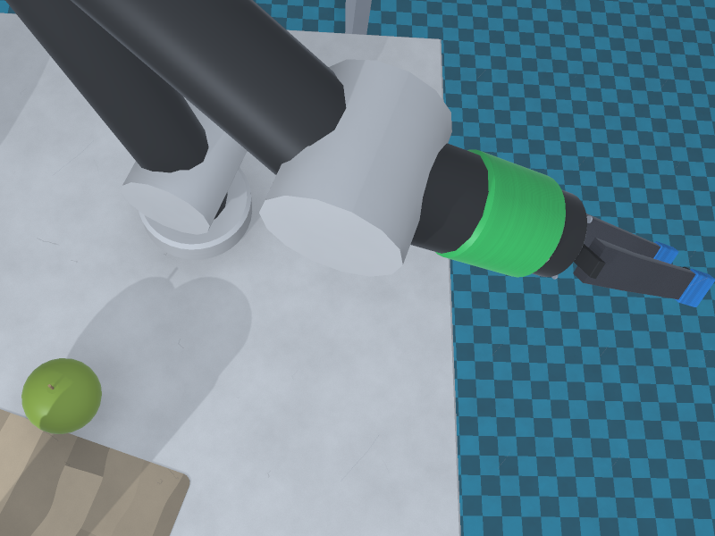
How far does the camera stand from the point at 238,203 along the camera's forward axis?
2.557 feet

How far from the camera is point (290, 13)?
79.64 inches

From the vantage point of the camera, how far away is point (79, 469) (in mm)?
707

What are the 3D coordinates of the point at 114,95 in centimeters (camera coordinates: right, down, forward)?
(-18.3, -13.0, 58.5)

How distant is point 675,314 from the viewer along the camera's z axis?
1.804 metres

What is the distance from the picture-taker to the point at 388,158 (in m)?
0.413

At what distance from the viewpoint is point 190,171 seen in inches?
26.76

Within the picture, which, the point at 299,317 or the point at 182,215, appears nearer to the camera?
the point at 182,215

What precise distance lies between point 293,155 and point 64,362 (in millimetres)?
378

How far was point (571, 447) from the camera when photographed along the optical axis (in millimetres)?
1671

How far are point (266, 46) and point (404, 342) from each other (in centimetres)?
42.3

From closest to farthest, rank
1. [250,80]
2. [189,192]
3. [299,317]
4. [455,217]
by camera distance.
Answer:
[250,80] → [455,217] → [189,192] → [299,317]

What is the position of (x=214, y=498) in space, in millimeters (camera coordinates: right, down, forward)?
(-131, 211, 708)

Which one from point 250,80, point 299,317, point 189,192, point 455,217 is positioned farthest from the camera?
point 299,317

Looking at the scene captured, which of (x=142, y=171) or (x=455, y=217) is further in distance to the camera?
(x=142, y=171)

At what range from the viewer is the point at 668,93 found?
2.032 meters

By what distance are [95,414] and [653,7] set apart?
1.968 metres

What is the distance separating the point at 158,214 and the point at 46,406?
196 mm

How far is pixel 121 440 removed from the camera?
720mm

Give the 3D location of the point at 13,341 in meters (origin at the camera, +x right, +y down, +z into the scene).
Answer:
(-0.330, 0.071, 0.745)

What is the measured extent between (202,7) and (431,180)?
154mm

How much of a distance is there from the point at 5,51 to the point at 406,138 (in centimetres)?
62.9

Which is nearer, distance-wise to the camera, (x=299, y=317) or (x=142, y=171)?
(x=142, y=171)
